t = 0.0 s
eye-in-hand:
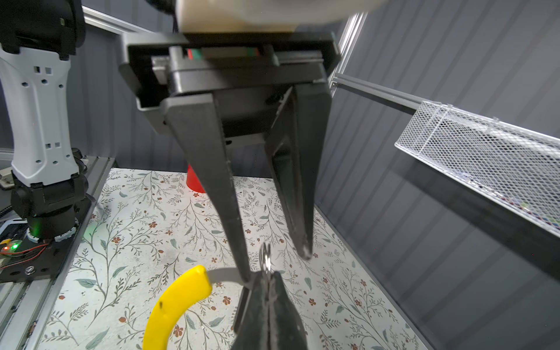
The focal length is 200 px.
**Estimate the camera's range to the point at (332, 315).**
0.450 m

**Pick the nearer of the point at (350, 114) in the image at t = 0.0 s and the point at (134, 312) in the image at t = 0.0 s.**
The point at (134, 312) in the image at t = 0.0 s

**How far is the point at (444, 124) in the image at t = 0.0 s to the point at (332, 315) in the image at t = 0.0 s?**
0.458 m

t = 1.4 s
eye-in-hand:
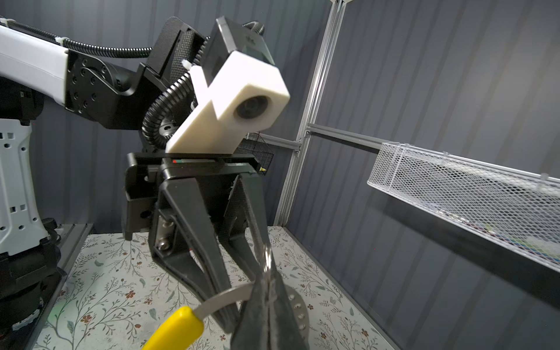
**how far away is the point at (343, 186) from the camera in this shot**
0.725 m

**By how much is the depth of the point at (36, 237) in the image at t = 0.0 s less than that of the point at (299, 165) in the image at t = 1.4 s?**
0.565 m

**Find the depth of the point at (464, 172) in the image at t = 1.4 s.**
0.388 m

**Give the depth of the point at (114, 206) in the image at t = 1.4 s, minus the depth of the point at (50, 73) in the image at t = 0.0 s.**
0.389 m

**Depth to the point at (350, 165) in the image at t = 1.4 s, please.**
0.709 m

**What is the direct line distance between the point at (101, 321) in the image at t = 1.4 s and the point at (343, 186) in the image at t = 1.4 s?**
0.730 m

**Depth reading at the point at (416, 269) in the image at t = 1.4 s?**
0.508 m

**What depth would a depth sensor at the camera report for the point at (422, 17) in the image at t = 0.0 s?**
0.559 m

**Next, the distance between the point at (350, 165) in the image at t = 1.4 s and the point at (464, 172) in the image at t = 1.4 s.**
0.335 m

